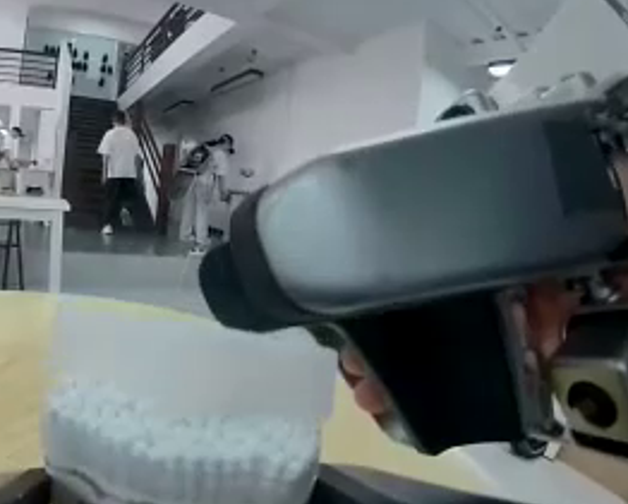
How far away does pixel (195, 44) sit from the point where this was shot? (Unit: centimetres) It's about 400.7 centimetres away.
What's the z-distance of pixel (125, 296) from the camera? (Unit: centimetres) The depth is 275.5 centimetres.
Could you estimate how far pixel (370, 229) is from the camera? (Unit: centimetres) Maybe 7.0 centimetres.
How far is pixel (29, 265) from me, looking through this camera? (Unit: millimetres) I'd say 2264 millimetres.
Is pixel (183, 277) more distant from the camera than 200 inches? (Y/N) N
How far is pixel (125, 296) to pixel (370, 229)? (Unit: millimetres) That's roughly 3139 millimetres.
